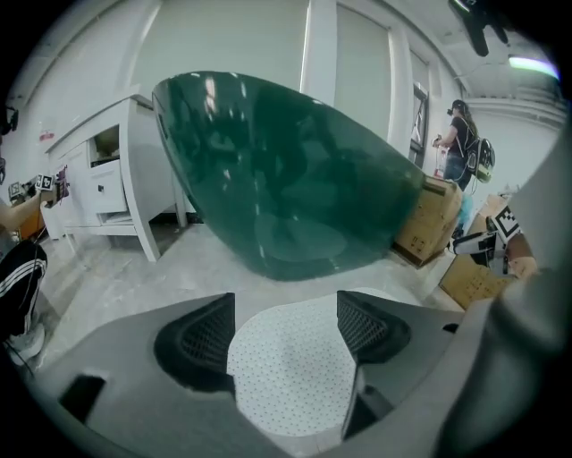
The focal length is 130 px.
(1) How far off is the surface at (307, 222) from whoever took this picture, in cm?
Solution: around 35 centimeters
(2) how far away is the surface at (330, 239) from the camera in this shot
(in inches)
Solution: around 17 inches
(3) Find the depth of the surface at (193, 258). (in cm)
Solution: around 60 centimeters
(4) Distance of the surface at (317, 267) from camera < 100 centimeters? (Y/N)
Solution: Y
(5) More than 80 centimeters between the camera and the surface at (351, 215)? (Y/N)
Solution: N
